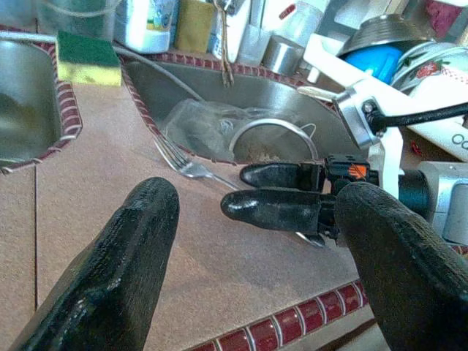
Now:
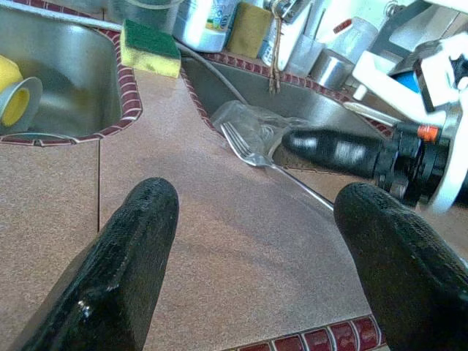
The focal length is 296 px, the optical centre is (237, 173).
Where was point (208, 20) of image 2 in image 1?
[148, 21]
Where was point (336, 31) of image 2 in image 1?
[281, 17]
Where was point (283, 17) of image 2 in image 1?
[226, 10]
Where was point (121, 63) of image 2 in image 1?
[58, 78]
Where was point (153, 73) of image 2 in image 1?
[94, 84]
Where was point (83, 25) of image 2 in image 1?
[15, 40]
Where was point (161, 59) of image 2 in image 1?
[100, 69]
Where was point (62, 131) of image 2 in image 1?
[10, 153]
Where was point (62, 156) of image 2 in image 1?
out of view
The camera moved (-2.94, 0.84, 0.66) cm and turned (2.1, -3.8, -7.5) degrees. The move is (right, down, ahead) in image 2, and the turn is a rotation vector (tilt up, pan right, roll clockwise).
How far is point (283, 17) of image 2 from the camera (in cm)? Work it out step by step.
Match in image 1: (226, 10)
Lens distortion: small
Corrected for the turn = (226, 10) rotated by (-2.1, 3.8, 7.5) degrees = (266, 25)
Disparity in x = 266 - 283 = -17 px
Pixels from centre = 266 - 237 = 29 px
Depth = (focal length × move right - pixels from centre × move ahead) / disparity = (296 × (-2.94) - 29 × 0.66) / (-17) = (-870.24 - 19.14) / (-17) = -889.38 / (-17) = 52.3 cm
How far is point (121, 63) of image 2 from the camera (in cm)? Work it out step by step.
Match in image 1: (58, 78)
Lens distortion: small
Corrected for the turn = (58, 78) rotated by (-2.1, 3.8, 7.5) degrees = (98, 73)
Disparity in x = 98 - 121 = -23 px
Pixels from centre = 98 - 237 = -139 px
Depth = (focal length × move right - pixels from centre × move ahead) / disparity = (296 × (-2.94) - (-139) × 0.66) / (-23) = (-870.24 - (-91.74)) / (-23) = -778.5 / (-23) = 33.8 cm
